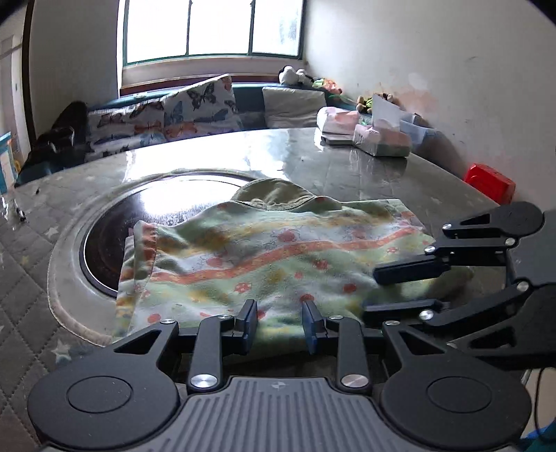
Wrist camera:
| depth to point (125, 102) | 1.42 m |
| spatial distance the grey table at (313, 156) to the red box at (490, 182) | 1.26 m |
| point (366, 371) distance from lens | 0.06 m |
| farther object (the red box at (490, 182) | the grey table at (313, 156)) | the red box |
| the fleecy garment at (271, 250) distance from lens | 0.21 m |
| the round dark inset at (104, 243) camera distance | 0.24 m |
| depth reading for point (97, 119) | 1.30 m |
